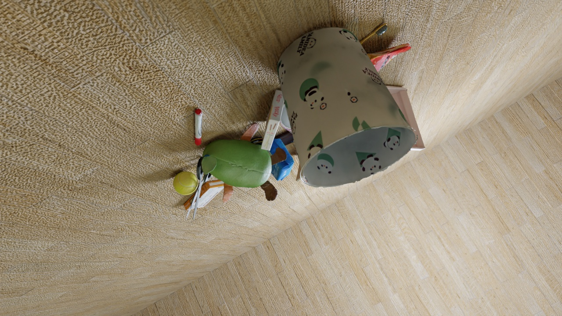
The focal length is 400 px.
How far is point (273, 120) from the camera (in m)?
0.973
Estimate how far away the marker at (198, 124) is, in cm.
90.0
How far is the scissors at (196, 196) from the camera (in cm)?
108.7
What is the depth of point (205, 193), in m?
1.312
